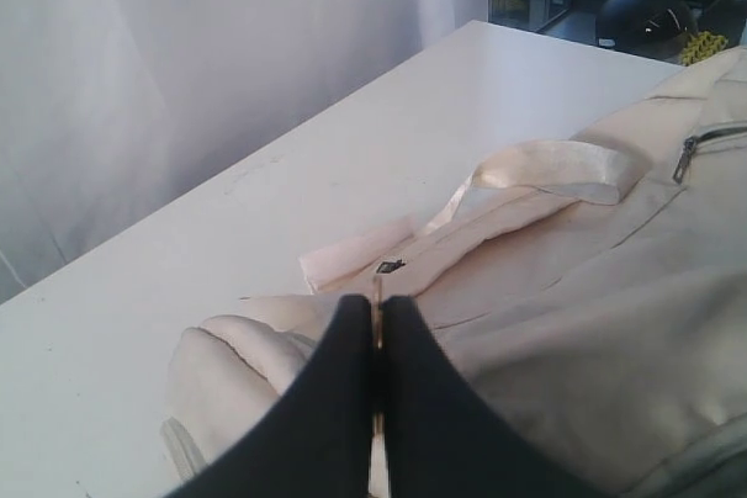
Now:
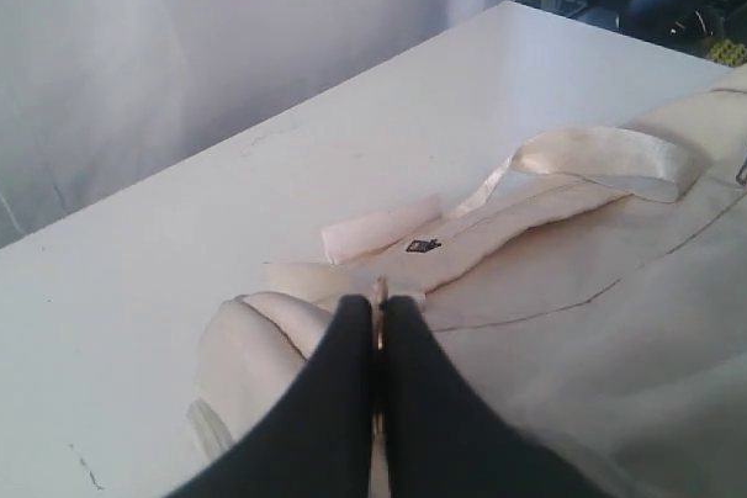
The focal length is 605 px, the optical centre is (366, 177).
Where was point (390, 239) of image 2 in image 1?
[365, 261]
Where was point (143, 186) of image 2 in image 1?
[135, 231]
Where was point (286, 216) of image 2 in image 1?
[270, 248]
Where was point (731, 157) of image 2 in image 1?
[668, 158]
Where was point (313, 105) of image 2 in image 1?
[293, 138]
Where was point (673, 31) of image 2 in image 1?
[648, 30]
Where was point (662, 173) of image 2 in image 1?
[604, 178]
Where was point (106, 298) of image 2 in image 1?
[103, 341]
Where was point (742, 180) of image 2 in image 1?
[678, 179]
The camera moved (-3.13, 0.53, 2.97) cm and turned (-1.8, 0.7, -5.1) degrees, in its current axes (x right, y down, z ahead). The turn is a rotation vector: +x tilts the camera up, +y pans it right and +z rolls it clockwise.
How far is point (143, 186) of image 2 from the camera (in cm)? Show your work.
In image 1: (135, 231)
Lens distortion: small
Without the rotation = (135, 231) rotated by (1.8, -0.7, 5.1) degrees = (124, 191)
Disparity in x = 124 − 143 = -19 px
Pixels from centre = 124 − 366 = -242 px
Depth = (focal length × move right − pixels from centre × move ahead) / disparity = (605 × (-3.13) − (-242) × 2.97) / (-19) = (-1893.65 − (-718.74)) / (-19) = -1174.91 / (-19) = 61.8 cm
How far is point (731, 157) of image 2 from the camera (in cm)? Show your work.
In image 1: (668, 158)
Lens distortion: small
Without the rotation = (668, 158) rotated by (1.8, -0.7, 5.1) degrees = (660, 166)
Disparity in x = 660 − 731 = -71 px
Pixels from centre = 660 − 366 = 294 px
Depth = (focal length × move right − pixels from centre × move ahead) / disparity = (605 × (-3.13) − 294 × 2.97) / (-71) = (-1893.65 − 873.18) / (-71) = -2766.83 / (-71) = 39.0 cm
